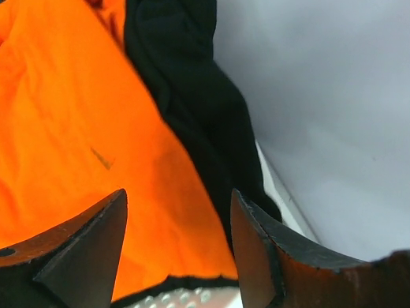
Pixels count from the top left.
the black shirt at pixel 190,74 depth along approach from fingertips ... 50 millimeters
the black shirt at pixel 190,74 left/right from fingers ... 6 millimeters right
